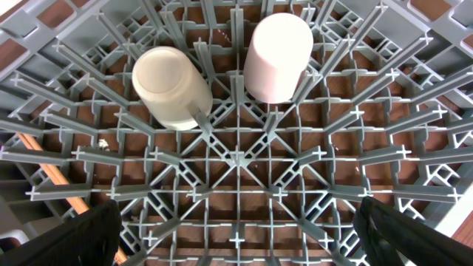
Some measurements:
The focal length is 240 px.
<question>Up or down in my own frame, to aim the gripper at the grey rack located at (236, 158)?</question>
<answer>Go down.</answer>
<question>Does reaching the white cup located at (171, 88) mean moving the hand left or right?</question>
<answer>Easy: left.</answer>
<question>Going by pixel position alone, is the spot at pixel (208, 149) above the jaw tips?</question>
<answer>Yes.</answer>
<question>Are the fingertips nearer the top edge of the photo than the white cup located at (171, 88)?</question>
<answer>No.</answer>
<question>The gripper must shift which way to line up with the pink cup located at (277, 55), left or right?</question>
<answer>Hmm, right.</answer>
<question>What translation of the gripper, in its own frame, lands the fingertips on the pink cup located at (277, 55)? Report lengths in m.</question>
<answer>Move the gripper 0.039 metres to the right, 0.043 metres up and 0.163 metres forward.</answer>
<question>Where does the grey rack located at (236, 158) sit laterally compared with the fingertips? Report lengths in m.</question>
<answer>0.002 metres to the right, approximately.</answer>
